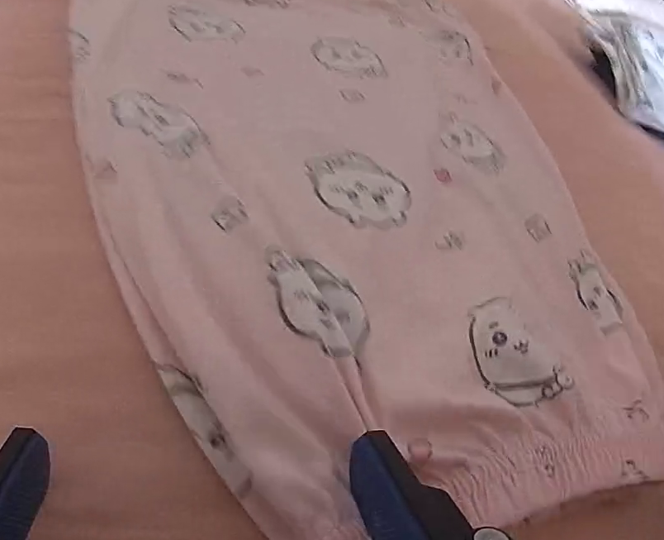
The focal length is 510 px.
Distance between pixel (98, 287) and pixel (336, 527) please
I need it in cm. 10.0 centimetres
Distance between pixel (319, 200) and pixel (308, 80) please
I need it in cm. 9.0 centimetres
Distance between pixel (46, 276) and pixel (627, 372) please
I need it in cm. 23.2 centimetres
From where this photo was taken, how far away is pixel (319, 200) (cm)? 19.6 centimetres
